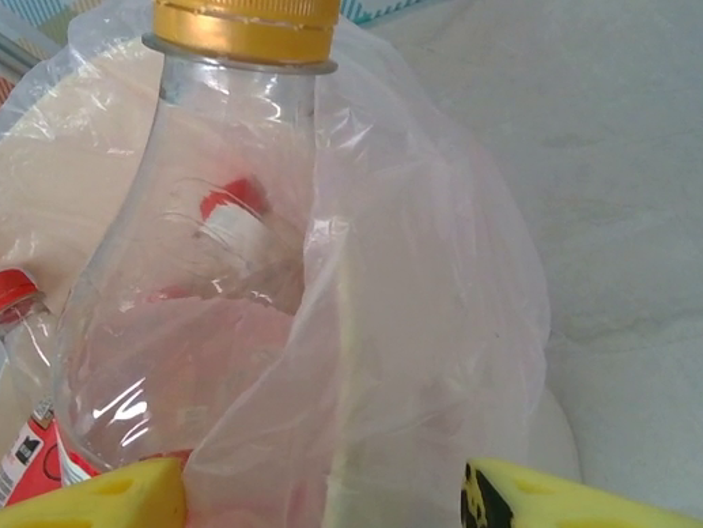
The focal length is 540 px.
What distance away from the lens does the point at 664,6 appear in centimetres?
41.8

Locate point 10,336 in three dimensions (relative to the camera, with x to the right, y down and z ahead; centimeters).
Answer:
(-17.1, 3.6, 25.3)

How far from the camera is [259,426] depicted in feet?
0.267

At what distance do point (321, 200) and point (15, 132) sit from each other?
0.202m

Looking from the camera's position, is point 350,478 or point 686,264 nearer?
point 350,478

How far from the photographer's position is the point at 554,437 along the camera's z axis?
1.089 feet

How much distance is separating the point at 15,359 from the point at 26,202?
8.1 cm

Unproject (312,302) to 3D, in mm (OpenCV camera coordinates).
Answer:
(-6, 6, 85)

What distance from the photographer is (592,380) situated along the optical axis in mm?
346

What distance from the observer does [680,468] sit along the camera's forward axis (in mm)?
306

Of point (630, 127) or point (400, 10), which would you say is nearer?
point (630, 127)

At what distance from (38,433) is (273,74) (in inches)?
6.17

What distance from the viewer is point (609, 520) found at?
0.070 meters

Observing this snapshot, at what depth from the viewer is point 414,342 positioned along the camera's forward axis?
0.305ft

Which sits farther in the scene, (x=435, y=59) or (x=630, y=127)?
(x=435, y=59)

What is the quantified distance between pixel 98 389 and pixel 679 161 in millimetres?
391

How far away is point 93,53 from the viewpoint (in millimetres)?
199

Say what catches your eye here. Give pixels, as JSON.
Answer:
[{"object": "orange-capped bottle", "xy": [211, 270]}]
